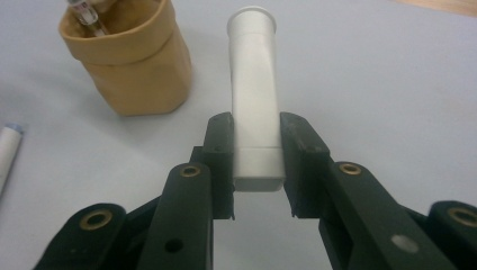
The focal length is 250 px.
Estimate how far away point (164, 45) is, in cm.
16.0
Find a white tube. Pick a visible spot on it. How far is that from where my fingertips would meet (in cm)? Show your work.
Where the fingertips would meet: at (257, 149), depth ≈ 11.2 cm
White tube: at (259, 168), depth ≈ 7.8 cm
Forward = object depth − fingertip depth = 7.8 − 11.2 = -3.4 cm
Right of the fingertips ≈ -0.2 cm
Down from the fingertips ≈ 0.4 cm
Distance = √(forward² + right² + down²) = √((-3.4)² + (-0.2)² + 0.4²) = 3.4 cm
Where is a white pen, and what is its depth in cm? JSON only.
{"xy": [12, 144], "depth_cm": 18.6}
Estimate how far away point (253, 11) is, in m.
0.114
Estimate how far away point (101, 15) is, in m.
0.172
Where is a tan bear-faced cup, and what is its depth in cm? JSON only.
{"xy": [134, 60], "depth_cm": 15.0}
